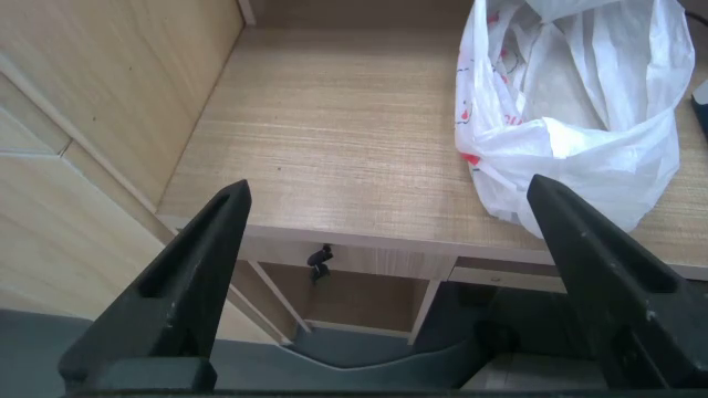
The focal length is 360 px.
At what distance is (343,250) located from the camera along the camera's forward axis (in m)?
0.373

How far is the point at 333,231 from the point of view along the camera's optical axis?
325 mm

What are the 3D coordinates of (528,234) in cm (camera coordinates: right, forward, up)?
(15.8, 31.2, -2.7)

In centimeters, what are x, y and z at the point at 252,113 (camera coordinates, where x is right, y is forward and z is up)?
(-10.8, 40.5, 10.3)

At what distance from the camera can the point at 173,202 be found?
352 mm

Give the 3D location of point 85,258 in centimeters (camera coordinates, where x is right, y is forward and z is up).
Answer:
(-32.0, 43.5, -6.6)

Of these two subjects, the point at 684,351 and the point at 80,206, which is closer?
the point at 684,351

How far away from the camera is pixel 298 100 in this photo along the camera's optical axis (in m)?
0.413

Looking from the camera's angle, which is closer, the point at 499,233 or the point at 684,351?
the point at 684,351

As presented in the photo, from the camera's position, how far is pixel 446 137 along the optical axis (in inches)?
14.67

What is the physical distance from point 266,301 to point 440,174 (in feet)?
1.493

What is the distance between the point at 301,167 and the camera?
36.3 cm

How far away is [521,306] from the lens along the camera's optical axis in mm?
908

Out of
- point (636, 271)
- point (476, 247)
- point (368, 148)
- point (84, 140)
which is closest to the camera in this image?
point (636, 271)

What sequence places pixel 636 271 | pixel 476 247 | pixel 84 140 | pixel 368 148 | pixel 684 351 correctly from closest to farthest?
pixel 684 351, pixel 636 271, pixel 84 140, pixel 476 247, pixel 368 148

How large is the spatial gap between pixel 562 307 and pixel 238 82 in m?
0.927

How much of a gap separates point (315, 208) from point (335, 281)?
556mm

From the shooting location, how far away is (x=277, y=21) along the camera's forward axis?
49.6 centimetres

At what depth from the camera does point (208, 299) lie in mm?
92

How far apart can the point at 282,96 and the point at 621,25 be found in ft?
1.226

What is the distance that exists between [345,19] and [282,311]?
0.578m

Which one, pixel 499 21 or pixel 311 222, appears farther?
pixel 499 21

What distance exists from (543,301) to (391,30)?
0.792 metres
